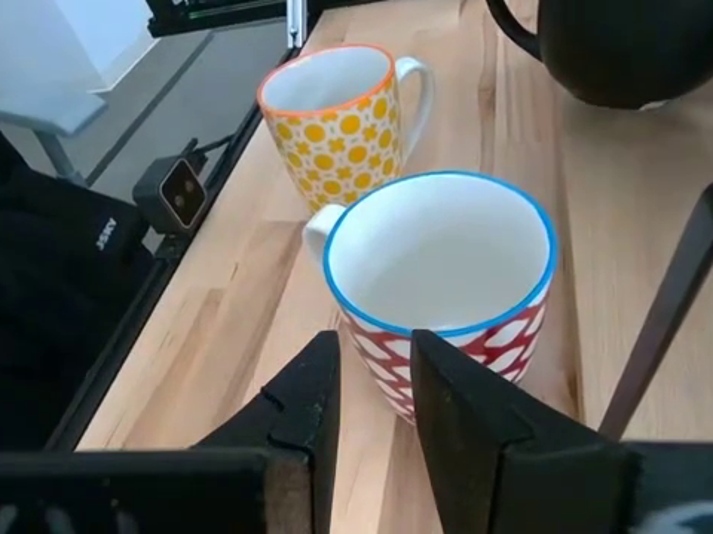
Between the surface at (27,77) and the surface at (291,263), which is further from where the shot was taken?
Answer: surface at (27,77)
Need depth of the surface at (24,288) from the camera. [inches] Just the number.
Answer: 27.2
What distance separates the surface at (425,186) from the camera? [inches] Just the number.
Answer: 8.3
